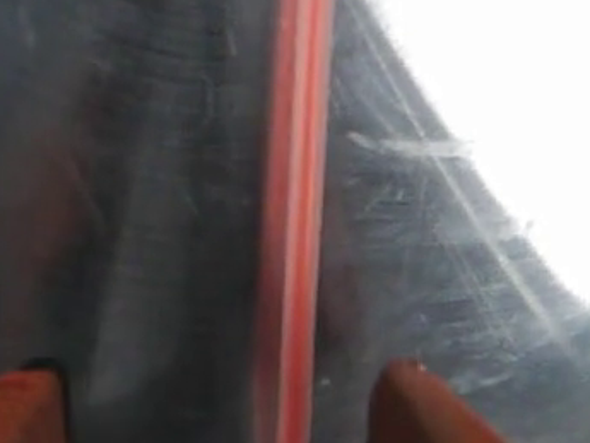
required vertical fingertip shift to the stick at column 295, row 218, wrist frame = 21 millimeters up
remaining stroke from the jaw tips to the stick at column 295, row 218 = 25 millimeters
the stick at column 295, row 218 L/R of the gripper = right
